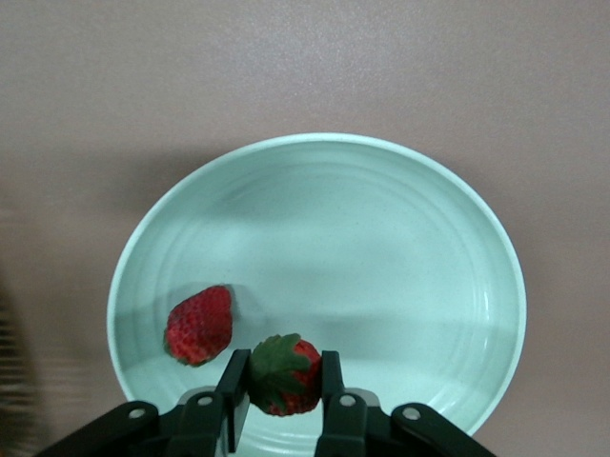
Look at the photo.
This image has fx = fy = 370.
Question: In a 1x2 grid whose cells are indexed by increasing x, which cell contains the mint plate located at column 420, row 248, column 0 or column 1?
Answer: Column 1.

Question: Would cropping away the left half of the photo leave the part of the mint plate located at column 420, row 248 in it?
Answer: Yes.

